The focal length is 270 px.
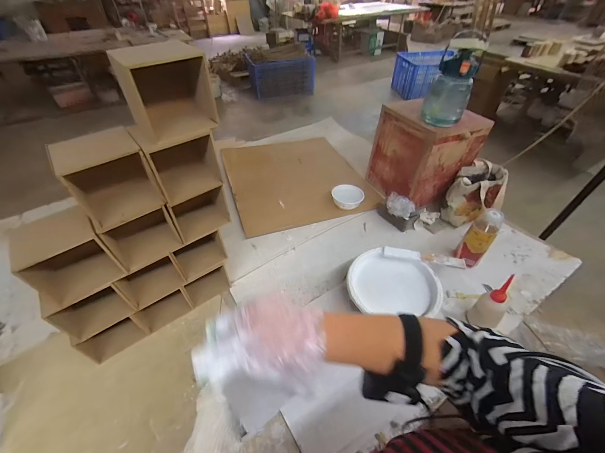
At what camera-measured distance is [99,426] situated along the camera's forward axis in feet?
1.74

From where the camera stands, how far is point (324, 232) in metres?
0.90

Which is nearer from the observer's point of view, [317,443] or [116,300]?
[317,443]

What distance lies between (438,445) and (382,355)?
0.09 m

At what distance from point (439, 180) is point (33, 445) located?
1199 millimetres

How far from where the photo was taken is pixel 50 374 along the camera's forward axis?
59.4 cm

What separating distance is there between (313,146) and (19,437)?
1.30m

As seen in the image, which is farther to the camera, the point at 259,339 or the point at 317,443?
the point at 317,443

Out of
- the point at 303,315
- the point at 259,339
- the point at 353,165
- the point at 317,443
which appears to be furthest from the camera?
the point at 353,165

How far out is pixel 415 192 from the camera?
90.9cm

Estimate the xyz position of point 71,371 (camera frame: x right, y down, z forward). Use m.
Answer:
(-0.519, 0.326, 0.597)

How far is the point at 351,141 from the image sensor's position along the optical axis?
1.29 meters

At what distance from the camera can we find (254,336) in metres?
0.28

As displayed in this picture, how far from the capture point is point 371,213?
0.96 meters

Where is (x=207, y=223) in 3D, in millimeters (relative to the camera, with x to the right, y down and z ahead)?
(-214, -7, 602)

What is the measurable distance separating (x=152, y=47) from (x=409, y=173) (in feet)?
2.49

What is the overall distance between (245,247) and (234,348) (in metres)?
0.58

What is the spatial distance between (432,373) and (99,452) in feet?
2.06

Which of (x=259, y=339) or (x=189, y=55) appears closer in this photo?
(x=259, y=339)

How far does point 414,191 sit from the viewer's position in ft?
2.97

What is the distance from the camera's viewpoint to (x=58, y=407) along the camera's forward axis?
55.2 cm

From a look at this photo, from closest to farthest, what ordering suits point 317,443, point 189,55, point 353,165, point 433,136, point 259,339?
point 259,339, point 189,55, point 317,443, point 433,136, point 353,165

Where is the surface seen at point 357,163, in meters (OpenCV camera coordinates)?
(0.244, -0.284, 1.189)
